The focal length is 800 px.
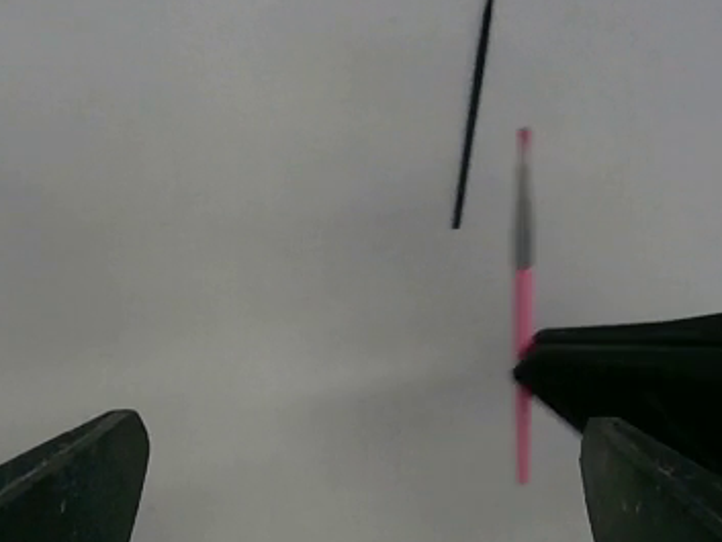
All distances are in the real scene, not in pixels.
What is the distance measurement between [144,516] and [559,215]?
1.051 feet

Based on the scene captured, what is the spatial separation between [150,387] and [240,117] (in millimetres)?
133

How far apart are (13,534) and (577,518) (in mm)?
453

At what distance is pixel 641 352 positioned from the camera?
0.210 m

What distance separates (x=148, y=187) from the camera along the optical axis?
353mm

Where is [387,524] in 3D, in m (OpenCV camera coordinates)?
(0.014, 0.131, 0.404)

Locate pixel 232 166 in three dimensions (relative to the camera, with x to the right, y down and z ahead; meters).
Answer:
(-0.059, -0.048, 0.379)

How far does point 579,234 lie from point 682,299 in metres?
0.125

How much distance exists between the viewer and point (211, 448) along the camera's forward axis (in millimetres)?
353

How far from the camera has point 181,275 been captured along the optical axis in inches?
14.02

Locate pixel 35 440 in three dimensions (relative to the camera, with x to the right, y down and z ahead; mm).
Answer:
(-126, 66, 310)

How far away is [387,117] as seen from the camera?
1.443 feet

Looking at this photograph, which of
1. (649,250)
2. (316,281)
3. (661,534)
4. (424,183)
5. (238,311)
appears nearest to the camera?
(661,534)

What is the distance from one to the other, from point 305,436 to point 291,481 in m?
0.022

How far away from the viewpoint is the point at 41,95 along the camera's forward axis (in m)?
0.331

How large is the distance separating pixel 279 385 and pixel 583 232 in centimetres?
25.5

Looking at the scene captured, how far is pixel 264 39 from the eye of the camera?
0.399m

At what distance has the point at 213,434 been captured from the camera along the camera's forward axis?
1.164ft

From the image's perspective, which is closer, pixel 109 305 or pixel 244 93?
pixel 109 305

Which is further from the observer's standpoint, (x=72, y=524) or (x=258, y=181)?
(x=258, y=181)

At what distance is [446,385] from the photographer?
44.1cm

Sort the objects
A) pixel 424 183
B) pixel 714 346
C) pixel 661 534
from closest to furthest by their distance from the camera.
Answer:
pixel 661 534
pixel 714 346
pixel 424 183
